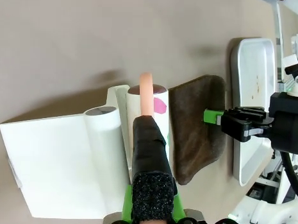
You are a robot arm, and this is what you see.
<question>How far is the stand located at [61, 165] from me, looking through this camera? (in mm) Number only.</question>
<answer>180</answer>
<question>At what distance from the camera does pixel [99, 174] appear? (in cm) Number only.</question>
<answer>17.1</answer>
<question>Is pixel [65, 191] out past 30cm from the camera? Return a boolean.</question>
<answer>False</answer>
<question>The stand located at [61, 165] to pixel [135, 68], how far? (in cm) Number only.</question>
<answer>15.2</answer>
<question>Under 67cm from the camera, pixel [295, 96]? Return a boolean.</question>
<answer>True</answer>
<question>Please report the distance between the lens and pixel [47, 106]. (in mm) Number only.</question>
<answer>208</answer>
